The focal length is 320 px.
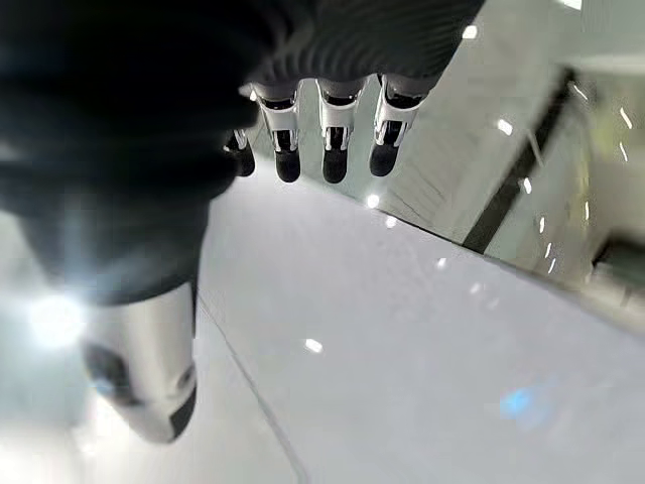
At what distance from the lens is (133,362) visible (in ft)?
0.244

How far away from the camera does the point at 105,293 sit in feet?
0.217

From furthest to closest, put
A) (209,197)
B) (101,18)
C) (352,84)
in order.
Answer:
(352,84), (209,197), (101,18)

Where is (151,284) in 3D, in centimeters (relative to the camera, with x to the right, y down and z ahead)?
(-3.3, 0.6, 6.9)

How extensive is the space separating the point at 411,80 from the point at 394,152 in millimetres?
64

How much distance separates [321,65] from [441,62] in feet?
0.126

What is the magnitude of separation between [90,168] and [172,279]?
0.027 metres

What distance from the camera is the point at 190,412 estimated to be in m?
0.099

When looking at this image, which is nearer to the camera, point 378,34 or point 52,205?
point 52,205

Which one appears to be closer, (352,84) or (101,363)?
(101,363)

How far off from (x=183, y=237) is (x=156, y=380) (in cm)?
3.8

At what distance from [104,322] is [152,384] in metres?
0.021

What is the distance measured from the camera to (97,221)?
6.1 centimetres

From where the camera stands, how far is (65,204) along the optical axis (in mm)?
58

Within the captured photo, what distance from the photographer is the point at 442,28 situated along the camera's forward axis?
0.267ft

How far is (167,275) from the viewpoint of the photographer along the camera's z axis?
69 millimetres

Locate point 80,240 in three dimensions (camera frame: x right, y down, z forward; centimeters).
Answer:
(-4.4, -0.3, 6.2)

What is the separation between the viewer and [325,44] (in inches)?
3.11

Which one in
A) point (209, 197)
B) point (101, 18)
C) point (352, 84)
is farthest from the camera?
point (352, 84)

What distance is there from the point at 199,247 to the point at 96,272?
21 mm

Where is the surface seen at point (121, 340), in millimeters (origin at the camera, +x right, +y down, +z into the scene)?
(-41, 18, 71)

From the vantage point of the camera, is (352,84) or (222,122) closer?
(222,122)

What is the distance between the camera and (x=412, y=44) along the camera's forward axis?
3.34 inches
